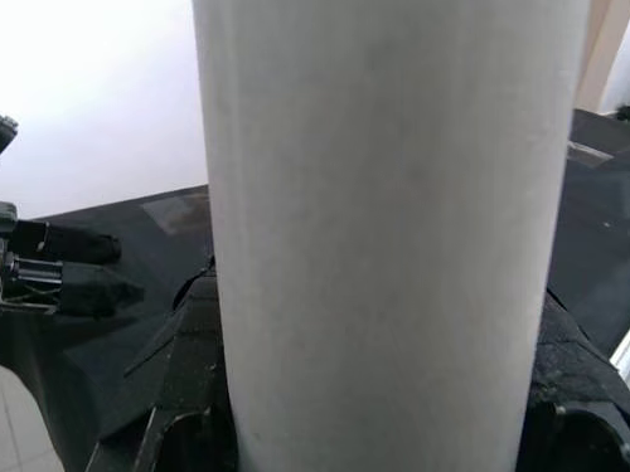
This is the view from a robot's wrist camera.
Input: What's the z-distance of the leg at [381, 199] from the camera, in cm? Return JSON.
Output: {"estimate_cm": 4.9}
Input: Using depth, how far is the leg at [381, 199] from the spot at [95, 256], in cm? Return JSON.
Output: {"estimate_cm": 32.2}
Input: Depth order question: does the spot at [146, 382] come after the spot at [40, 360] going away from the camera? Return JSON.
Output: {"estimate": false}
Input: How much farther from the viewer is the spot at [170, 230] than the spot at [234, 453], in cm? Return JSON.
Output: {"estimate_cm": 33.3}
Input: What distance is the spot at [95, 256] from the camera at, in cm? Return JSON.
Output: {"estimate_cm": 33.3}
Input: If I drew a straight line from the spot at [170, 230] to the spot at [234, 453], how long would it be, in cm? Return JSON.
Output: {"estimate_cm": 35.0}
